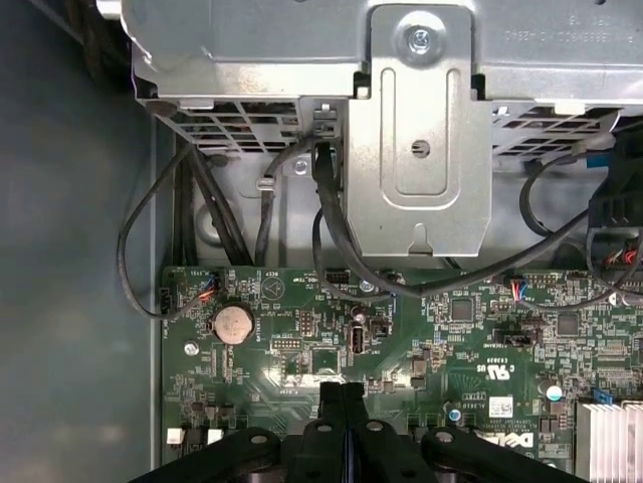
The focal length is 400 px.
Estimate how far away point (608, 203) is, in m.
0.16
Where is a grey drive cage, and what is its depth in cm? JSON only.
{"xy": [421, 120], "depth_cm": 13.2}
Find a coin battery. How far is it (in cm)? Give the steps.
Pixel: (231, 323)
Opposite edges: (219, 338), (247, 309)
Apparent span = sqrt((247 - 219)^2 + (338 - 309)^2) = 40 px
True span: about 2.1 cm
Depth = focal length * true span / apparent span = 400 * 2.1 / 40 = 21.0 cm
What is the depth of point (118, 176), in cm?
17.2
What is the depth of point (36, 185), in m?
0.12
